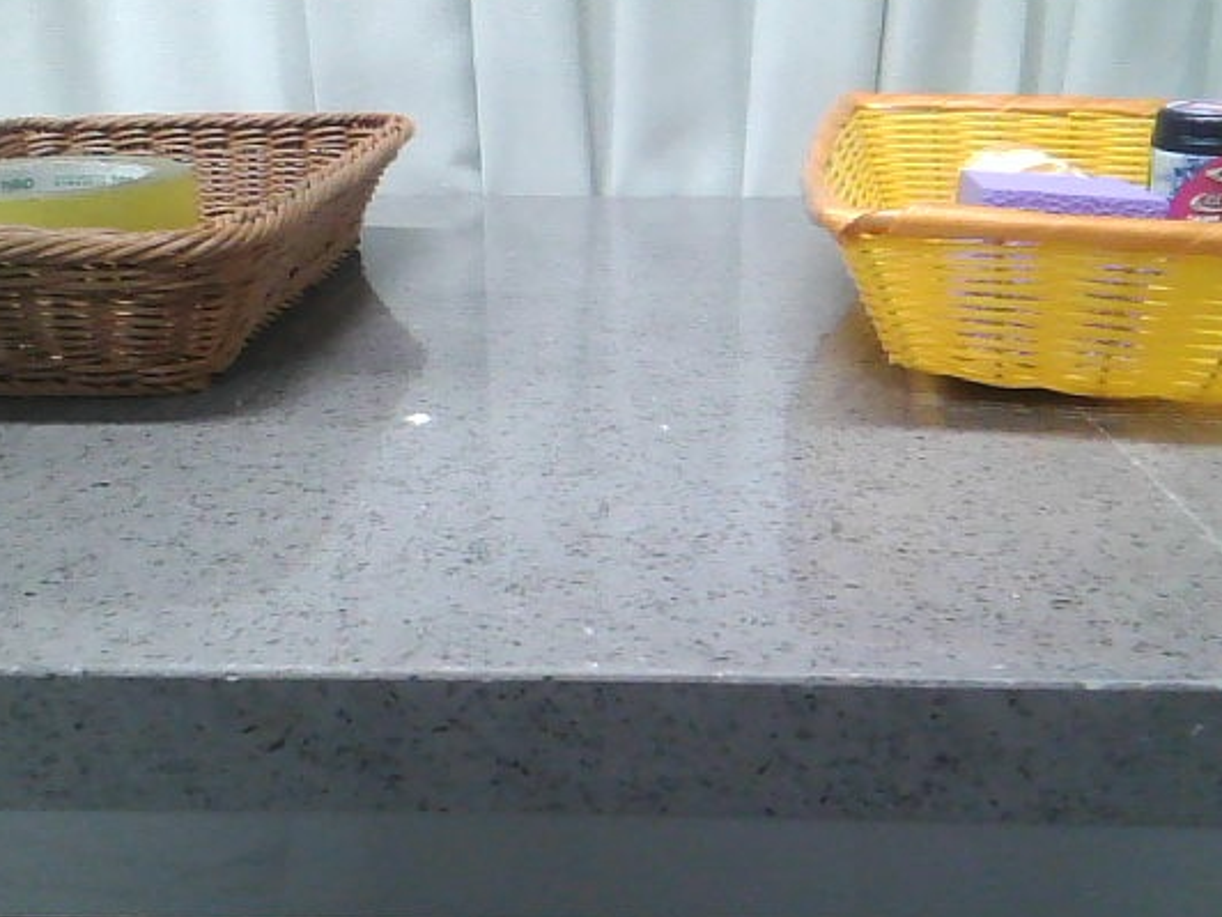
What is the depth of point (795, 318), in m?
0.86
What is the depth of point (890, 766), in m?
0.26
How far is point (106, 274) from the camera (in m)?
0.36
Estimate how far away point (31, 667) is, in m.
0.25
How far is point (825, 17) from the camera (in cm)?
78.1
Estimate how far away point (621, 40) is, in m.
0.80
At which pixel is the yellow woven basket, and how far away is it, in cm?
(1060, 302), 35.9 cm
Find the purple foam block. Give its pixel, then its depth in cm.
(995, 191), 38.7 cm
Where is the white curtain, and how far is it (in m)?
(508, 81), 0.798 m
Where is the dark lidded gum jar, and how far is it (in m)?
(1202, 150), 0.522 m
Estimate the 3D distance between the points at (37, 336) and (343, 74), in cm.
48.2
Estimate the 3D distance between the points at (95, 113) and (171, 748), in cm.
72.6
